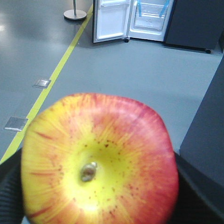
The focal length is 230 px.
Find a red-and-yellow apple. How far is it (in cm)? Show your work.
Pixel: (98, 158)
Edge pixels: (21, 158), (174, 158)
Size in the image = 174 − 21 = 153 px
Actual size ≈ 6.1 cm
Distance = focal length × actual size / size in the image = 230 × 6.1 / 153 = 9.2 cm
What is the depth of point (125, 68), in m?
2.034
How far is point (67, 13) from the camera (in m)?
2.829
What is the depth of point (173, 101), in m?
1.725
